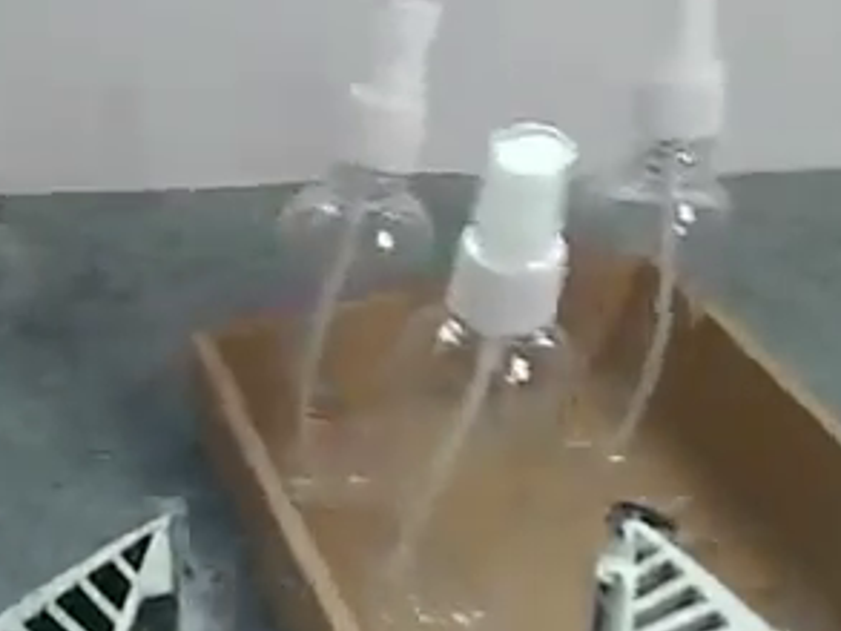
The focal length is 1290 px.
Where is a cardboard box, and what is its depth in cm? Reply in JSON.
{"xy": [787, 509], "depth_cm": 35.7}
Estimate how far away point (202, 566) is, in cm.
34.9
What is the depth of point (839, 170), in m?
0.529
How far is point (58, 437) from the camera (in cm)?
38.9
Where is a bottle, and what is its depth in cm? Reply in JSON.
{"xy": [360, 228], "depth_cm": 31.9}
